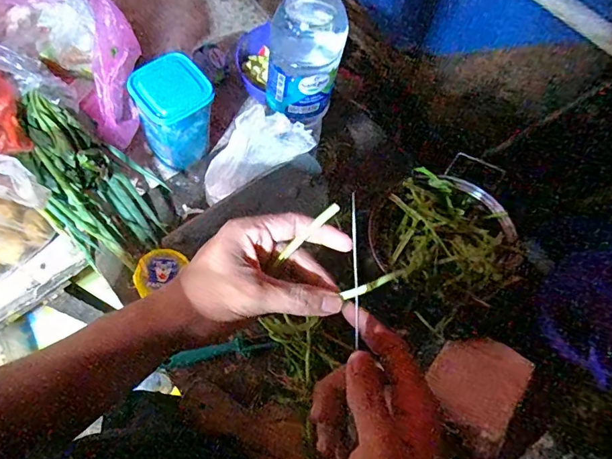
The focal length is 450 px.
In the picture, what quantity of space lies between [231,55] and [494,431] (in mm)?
658

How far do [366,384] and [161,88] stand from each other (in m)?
0.471

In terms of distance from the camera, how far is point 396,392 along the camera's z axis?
0.580 m

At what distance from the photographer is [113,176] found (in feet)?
2.049

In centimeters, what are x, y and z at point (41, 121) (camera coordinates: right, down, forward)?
(-35.2, -14.4, 56.0)

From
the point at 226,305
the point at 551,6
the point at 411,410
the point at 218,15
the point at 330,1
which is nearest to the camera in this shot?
the point at 226,305

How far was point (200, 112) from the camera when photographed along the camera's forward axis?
0.620m

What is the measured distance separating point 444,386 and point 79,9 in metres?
0.732

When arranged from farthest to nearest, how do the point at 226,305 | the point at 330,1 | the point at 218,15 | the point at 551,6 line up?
the point at 551,6, the point at 218,15, the point at 330,1, the point at 226,305

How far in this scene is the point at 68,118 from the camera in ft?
1.875

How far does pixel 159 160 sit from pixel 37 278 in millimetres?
257

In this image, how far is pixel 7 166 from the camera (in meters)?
0.440

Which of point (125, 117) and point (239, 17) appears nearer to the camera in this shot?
point (125, 117)

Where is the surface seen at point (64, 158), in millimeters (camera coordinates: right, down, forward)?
(-314, -92, 548)

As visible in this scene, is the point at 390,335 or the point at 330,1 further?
the point at 390,335

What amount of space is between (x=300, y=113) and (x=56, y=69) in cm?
38.7

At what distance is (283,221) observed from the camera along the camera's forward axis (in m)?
0.339

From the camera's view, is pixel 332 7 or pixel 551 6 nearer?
pixel 332 7

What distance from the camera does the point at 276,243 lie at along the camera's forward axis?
345mm

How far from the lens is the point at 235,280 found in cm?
30.1

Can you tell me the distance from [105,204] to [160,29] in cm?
36.2

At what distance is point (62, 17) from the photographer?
64.0 cm

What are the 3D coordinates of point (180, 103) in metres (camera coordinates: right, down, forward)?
(-0.170, -0.170, 0.592)
